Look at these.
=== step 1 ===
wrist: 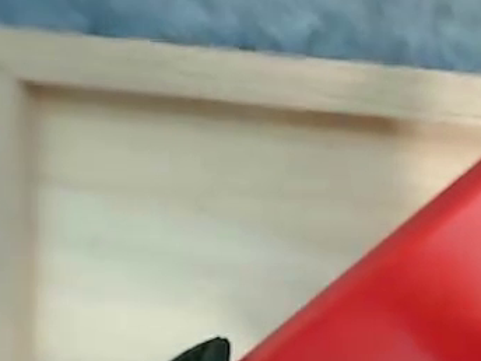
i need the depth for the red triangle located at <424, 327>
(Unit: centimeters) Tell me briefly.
About 10.7cm.
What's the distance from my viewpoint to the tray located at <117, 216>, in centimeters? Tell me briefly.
It's about 14.1cm away.
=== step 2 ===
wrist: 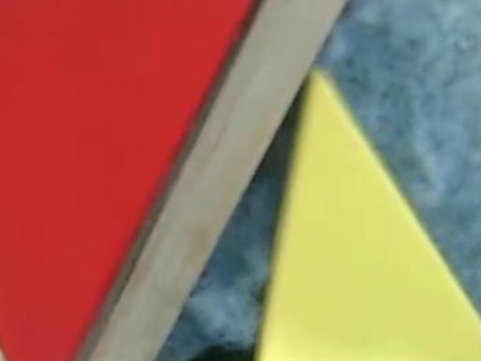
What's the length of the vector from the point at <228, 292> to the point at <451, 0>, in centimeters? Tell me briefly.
Estimated: 5.9cm.
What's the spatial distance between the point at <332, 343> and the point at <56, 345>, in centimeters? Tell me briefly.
I get 4.5cm.
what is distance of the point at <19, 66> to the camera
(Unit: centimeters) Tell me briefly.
It's 9.3cm away.
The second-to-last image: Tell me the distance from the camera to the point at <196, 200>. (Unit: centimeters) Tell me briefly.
Somewhere near 13.8cm.
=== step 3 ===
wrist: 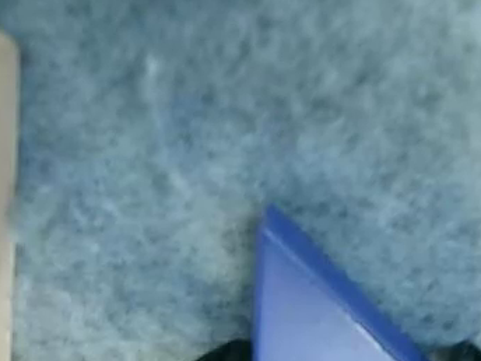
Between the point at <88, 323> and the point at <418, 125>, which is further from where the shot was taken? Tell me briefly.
That would be the point at <88, 323>.
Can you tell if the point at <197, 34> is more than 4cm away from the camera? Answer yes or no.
Yes.
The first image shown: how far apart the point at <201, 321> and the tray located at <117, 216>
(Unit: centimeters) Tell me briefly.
roughly 3.0cm
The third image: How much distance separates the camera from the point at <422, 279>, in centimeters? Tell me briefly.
10.3cm, roughly.
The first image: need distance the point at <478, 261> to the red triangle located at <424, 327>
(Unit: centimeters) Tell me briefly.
Looks like 1.5cm.
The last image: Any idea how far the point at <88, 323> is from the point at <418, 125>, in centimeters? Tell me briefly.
About 7.1cm.
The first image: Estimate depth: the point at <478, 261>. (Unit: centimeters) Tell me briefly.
Somewhere near 10.6cm.
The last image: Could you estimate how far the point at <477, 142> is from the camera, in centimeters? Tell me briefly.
Roughly 9.0cm from the viewpoint.
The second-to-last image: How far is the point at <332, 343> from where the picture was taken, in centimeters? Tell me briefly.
Somewhere near 10.4cm.
